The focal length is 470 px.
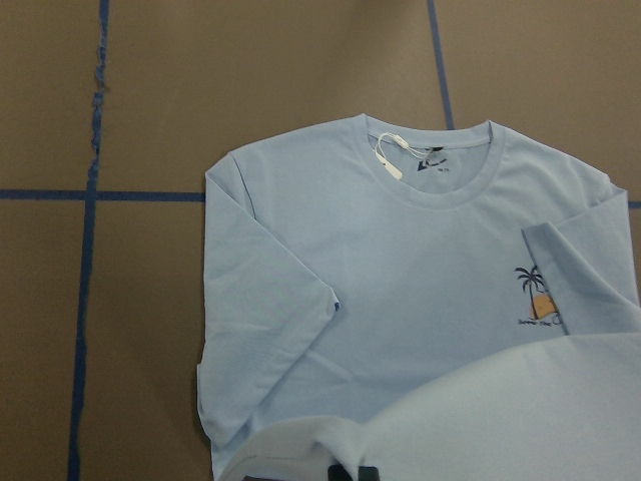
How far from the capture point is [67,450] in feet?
1.312

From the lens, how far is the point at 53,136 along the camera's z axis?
1.527ft

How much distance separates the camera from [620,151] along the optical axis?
0.606 meters

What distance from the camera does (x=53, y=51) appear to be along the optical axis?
0.488m

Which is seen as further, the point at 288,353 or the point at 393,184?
the point at 393,184

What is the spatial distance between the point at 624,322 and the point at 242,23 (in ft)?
1.848

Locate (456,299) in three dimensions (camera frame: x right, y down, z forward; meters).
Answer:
(0.146, 0.061, 0.505)

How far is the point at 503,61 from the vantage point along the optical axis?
1.989ft

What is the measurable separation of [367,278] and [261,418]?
173mm

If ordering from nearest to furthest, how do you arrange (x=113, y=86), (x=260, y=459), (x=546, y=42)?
(x=260, y=459) < (x=113, y=86) < (x=546, y=42)

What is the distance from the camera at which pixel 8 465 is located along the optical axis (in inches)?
15.28

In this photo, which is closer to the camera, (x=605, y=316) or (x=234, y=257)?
(x=234, y=257)

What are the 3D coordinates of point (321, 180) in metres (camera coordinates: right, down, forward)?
(0.000, -0.068, 0.509)

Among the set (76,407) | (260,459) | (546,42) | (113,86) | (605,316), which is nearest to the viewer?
(260,459)

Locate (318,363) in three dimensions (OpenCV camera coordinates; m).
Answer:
(-0.002, 0.118, 0.460)

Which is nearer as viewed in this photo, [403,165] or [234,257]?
[234,257]

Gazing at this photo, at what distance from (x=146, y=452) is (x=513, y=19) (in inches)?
26.59

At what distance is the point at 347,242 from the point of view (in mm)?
497

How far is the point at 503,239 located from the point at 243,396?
333 mm

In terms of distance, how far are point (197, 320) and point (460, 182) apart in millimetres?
330

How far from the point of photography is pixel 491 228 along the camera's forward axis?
537mm

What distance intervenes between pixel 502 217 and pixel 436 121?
139 millimetres

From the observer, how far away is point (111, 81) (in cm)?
49.2
